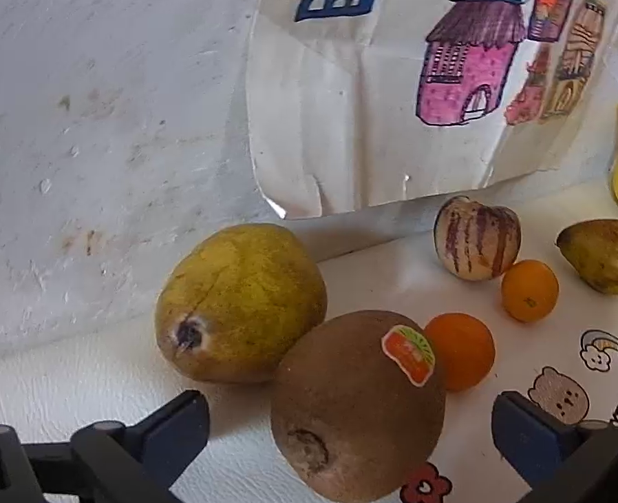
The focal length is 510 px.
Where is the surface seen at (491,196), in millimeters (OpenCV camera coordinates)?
(133, -41, 357)

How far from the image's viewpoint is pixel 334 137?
0.20 metres

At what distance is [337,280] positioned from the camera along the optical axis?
24.9cm

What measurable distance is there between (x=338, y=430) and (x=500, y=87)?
22.2 cm

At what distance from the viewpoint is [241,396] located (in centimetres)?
17.5

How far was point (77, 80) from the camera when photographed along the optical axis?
0.13 metres

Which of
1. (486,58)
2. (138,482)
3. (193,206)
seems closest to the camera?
(138,482)

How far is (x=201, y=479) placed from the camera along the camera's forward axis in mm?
145

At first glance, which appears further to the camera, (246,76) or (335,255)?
(335,255)

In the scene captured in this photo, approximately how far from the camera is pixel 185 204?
18.8 cm

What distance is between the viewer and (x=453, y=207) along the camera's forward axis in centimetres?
27.1

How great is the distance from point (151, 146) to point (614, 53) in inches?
16.79

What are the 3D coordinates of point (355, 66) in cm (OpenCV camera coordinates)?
(1.8, -7.4, 19.5)

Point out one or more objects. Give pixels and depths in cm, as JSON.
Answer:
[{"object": "brown kiwi", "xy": [356, 409], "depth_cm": 12.9}, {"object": "pear", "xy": [239, 303], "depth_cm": 14.9}]

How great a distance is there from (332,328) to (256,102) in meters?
0.08

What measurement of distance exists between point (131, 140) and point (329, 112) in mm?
76

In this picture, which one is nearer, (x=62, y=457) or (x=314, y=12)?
(x=62, y=457)

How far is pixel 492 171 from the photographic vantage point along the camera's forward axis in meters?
0.31
